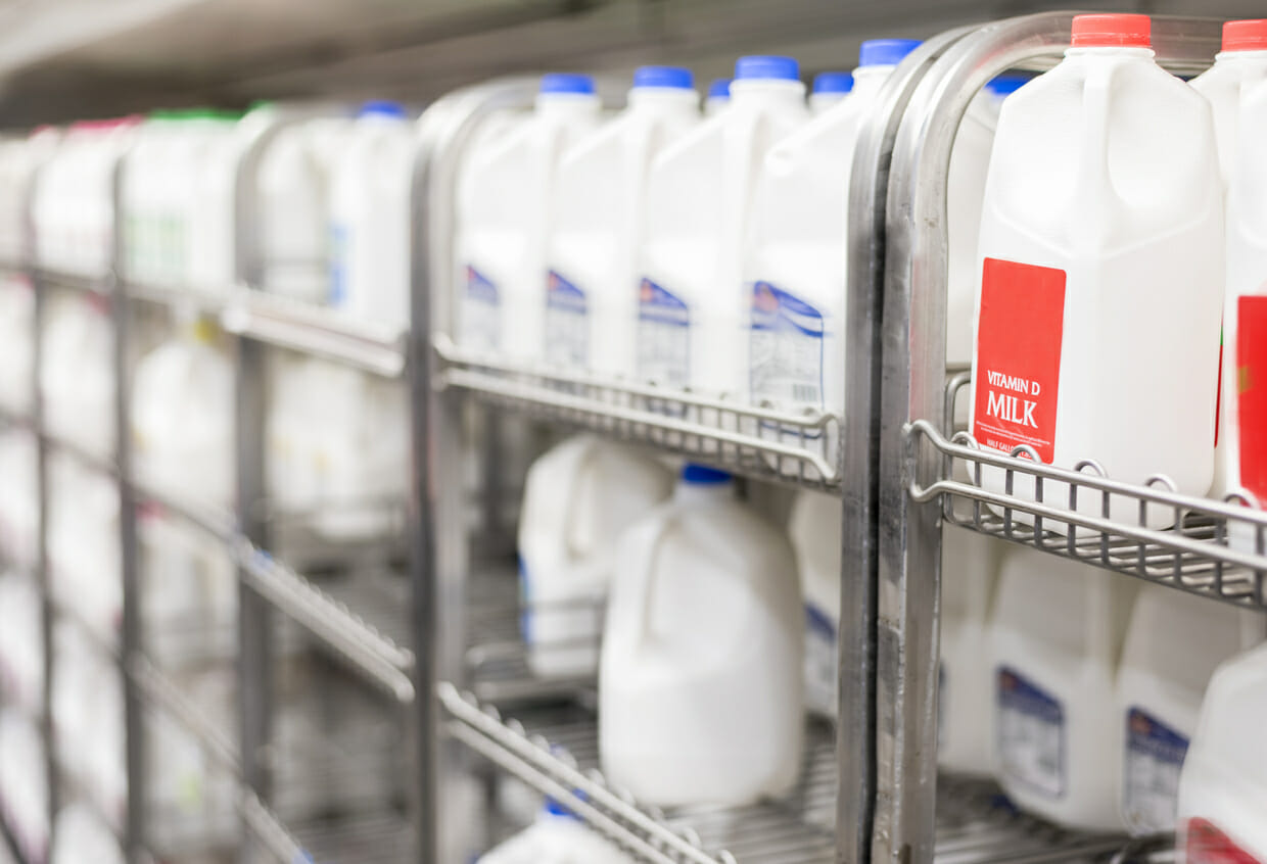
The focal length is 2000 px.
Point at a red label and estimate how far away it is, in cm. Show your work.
Pixel: (1018, 357)
Edge pixels: (1010, 451), (1023, 264)
Span in the image = √((1023 − 1010)² + (451 − 264)²) = 187 px
Actual span ≈ 10.1 cm
Distance from the camera = focal length × actual span ÷ span in the image = 2000 × 10.1 ÷ 187 = 108.0 cm
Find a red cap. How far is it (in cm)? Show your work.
Pixel: (1112, 31)
Edge pixels: (1073, 32), (1152, 31)
Span in the image = √((1152 − 1073)² + (32 − 31)²) = 79 px
Actual span ≈ 4.1 cm
Distance from the camera = focal length × actual span ÷ span in the image = 2000 × 4.1 ÷ 79 = 103.8 cm
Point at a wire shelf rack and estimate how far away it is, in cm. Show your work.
Pixel: (656, 417)
Edge pixels: (443, 368), (839, 459)
Span in the image = √((839 − 443)² + (459 − 368)²) = 406 px
Actual span ≈ 27.7 cm
Distance from the camera = focal length × actual span ÷ span in the image = 2000 × 27.7 ÷ 406 = 136.5 cm
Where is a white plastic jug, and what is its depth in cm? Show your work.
Pixel: (1101, 274)
Edge pixels: (1097, 514), (1105, 15)
Span in the image = √((1105 − 1097)² + (514 − 15)²) = 499 px
Actual span ≈ 26.0 cm
Distance from the camera = focal length × actual span ÷ span in the image = 2000 × 26.0 ÷ 499 = 104.2 cm
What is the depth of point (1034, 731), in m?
1.371
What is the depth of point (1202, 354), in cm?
105.4
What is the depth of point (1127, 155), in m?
1.044
